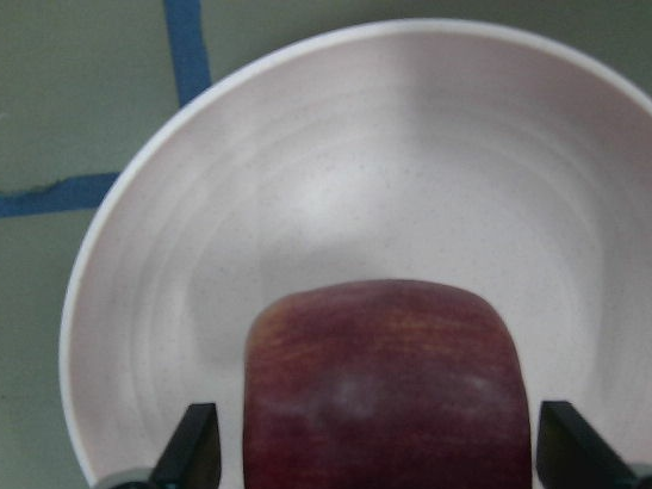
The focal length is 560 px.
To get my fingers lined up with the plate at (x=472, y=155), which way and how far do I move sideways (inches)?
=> right by 1.1 inches
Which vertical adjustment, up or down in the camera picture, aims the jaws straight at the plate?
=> up
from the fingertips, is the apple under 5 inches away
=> yes
